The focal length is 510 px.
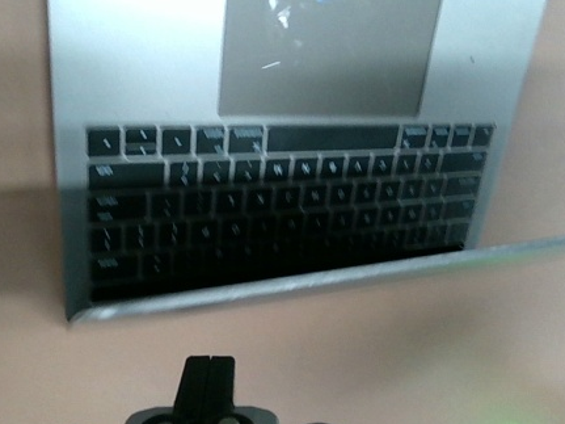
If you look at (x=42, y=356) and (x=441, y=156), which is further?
(x=441, y=156)

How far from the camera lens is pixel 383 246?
0.373 m

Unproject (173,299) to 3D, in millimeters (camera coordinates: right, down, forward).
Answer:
(-67, 54, 310)

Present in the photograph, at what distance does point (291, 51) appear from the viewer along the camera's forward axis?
0.283 meters

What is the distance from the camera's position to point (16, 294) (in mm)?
272

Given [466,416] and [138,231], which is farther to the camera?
[466,416]

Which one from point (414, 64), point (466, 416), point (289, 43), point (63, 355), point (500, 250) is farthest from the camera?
point (466, 416)

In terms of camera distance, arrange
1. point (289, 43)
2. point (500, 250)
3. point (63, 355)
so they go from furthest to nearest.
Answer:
point (500, 250)
point (63, 355)
point (289, 43)

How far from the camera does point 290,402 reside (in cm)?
40.5

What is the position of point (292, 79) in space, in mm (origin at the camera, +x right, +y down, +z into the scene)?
(6, -76, 289)

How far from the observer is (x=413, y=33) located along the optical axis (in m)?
0.312

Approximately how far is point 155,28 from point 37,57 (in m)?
0.058

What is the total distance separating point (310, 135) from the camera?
1.016ft

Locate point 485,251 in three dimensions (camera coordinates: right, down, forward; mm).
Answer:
(165, 32, 430)

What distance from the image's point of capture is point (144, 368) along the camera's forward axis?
0.331 m

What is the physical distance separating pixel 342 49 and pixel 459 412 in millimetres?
390

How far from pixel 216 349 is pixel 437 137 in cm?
21.0

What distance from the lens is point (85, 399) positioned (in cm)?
32.1

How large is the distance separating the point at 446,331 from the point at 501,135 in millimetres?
175

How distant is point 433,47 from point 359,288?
0.574ft

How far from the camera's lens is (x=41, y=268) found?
27.3cm

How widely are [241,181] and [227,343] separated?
0.121 m

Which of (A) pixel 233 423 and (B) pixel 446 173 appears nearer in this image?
(A) pixel 233 423
